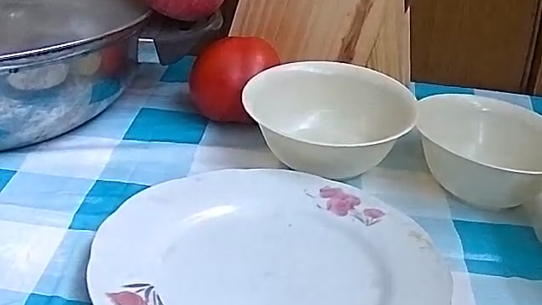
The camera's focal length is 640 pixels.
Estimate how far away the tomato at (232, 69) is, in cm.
46.6
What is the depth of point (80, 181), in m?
0.389
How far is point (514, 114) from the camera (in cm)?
44.0
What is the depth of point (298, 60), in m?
0.488
